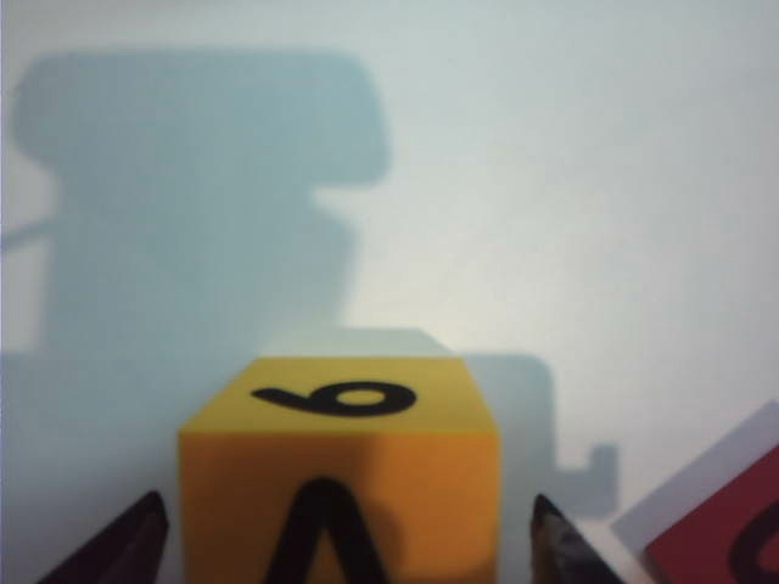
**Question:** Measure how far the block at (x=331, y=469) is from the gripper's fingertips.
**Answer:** 17 millimeters.

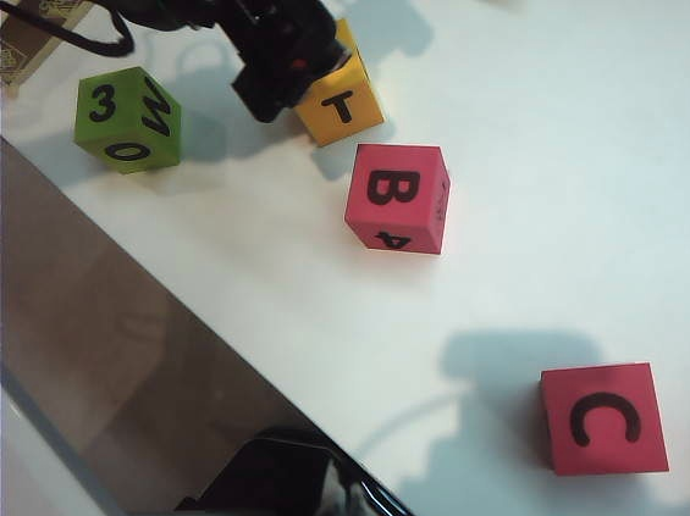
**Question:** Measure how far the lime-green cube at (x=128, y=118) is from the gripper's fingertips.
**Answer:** 367 millimeters.

